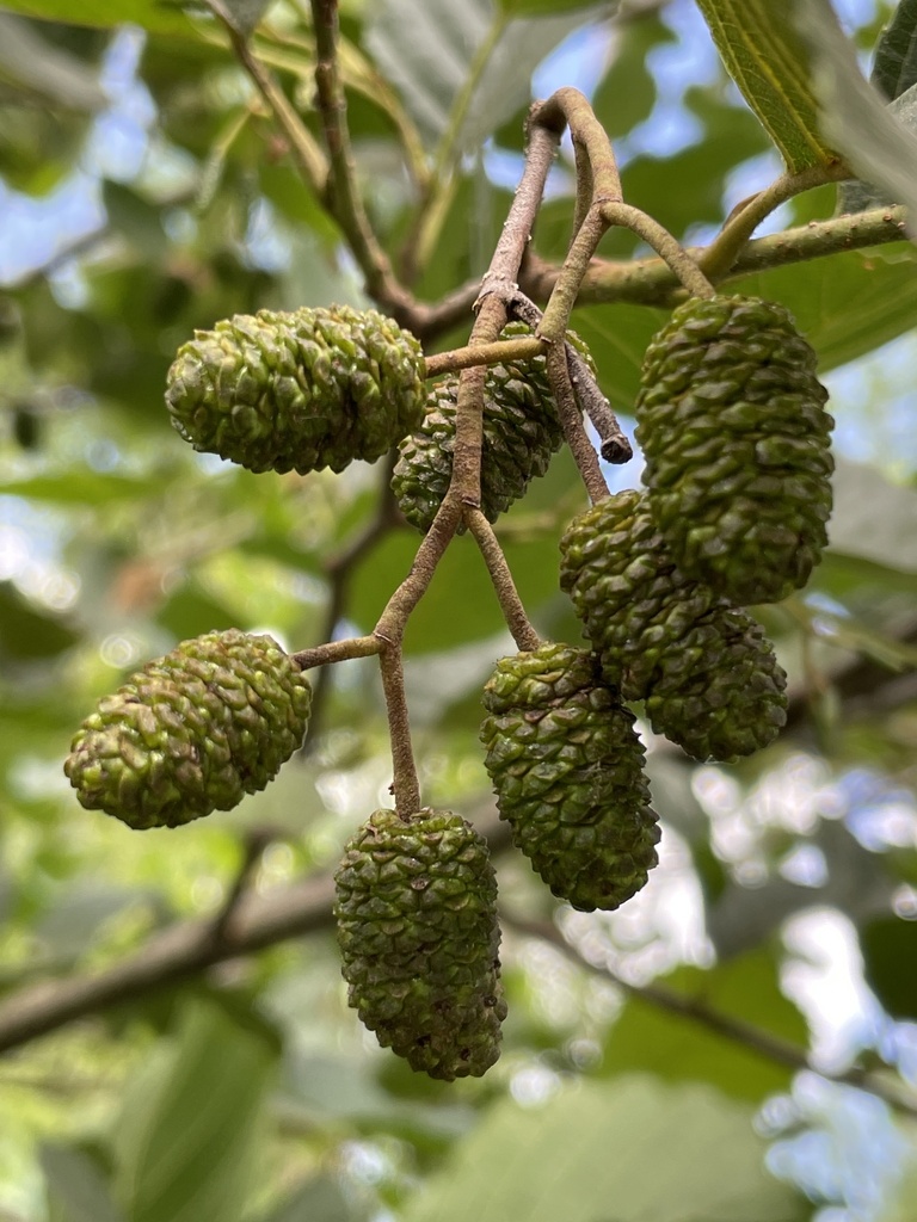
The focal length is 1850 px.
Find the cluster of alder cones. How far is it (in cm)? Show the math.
Position in the image: (536, 699)
Opposite edges: (145, 827), (780, 308)
Apparent size = sqrt((780 - 145)^2 + (827 - 308)^2) = 820 px
Real size ≈ 5.9 cm
Depth = focal length * real size / apparent size = 1850 * 5.9 / 820 = 13.3 cm
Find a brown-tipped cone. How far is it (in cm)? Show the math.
Position in the image: (568, 775)
Opposite edges: (527, 653), (615, 907)
Apparent size = sqrt((615 - 527)^2 + (907 - 653)^2) = 269 px
Real size ≈ 1.9 cm
Depth = focal length * real size / apparent size = 1850 * 1.9 / 269 = 13.1 cm
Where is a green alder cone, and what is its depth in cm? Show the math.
Position in the image: (736, 448)
Opposite edges: (717, 298), (758, 602)
Apparent size = sqrt((758 - 717)^2 + (602 - 298)^2) = 307 px
Real size ≈ 2.1 cm
Depth = focal length * real size / apparent size = 1850 * 2.1 / 307 = 12.7 cm
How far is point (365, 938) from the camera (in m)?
0.136
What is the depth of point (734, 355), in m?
0.125
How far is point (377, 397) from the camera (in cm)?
13.1
